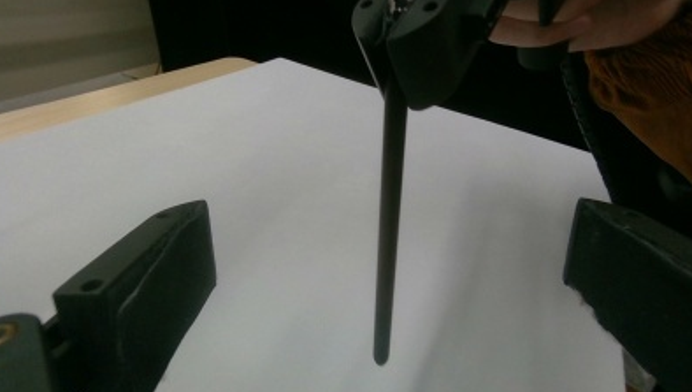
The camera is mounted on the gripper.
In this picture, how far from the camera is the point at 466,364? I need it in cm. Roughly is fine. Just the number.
22
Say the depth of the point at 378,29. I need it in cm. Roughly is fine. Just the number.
9
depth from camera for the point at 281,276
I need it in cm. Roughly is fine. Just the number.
25
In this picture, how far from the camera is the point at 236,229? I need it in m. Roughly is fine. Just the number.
0.28
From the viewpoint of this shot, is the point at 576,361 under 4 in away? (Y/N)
N
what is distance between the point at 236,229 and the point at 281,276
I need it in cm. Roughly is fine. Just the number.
6
